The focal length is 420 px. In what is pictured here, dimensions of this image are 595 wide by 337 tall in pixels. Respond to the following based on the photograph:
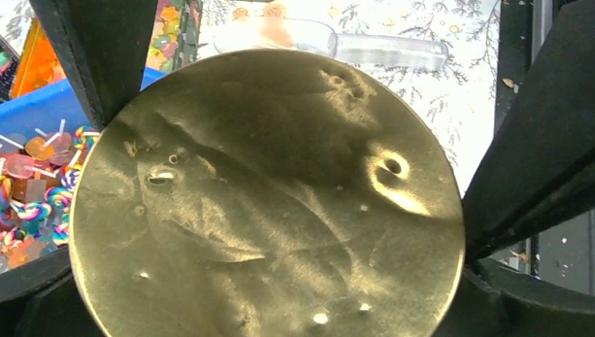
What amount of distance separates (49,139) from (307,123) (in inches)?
13.23

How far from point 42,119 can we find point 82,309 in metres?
0.314

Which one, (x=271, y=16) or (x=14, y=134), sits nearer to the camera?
(x=14, y=134)

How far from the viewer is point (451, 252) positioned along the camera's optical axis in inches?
3.31

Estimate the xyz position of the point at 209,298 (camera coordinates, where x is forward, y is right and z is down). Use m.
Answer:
(0.077, -0.017, 0.024)

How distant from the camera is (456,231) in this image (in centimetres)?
8.6

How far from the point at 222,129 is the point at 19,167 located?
1.102 feet

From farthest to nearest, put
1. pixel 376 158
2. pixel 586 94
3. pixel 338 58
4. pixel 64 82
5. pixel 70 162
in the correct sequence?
pixel 338 58, pixel 70 162, pixel 64 82, pixel 376 158, pixel 586 94

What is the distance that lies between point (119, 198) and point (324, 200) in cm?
4.3

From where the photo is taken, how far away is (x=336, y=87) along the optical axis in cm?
10.1

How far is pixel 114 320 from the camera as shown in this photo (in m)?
0.074

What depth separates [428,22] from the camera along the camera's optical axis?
45.4cm

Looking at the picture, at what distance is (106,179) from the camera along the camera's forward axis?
87 millimetres

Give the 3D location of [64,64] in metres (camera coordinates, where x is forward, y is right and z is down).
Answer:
(0.079, -0.046, -0.020)

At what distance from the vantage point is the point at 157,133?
9.3 centimetres

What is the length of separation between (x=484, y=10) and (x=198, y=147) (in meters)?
0.457

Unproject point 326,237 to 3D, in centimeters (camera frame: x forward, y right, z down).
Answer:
(8.4, 0.6, 1.4)

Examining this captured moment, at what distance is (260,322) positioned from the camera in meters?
0.075

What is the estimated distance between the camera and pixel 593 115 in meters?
0.069

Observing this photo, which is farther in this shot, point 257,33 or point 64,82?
point 257,33

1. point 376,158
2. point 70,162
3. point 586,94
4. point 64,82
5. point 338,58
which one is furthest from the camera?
point 338,58

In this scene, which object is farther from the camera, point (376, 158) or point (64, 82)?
point (64, 82)

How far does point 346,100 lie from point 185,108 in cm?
3.8
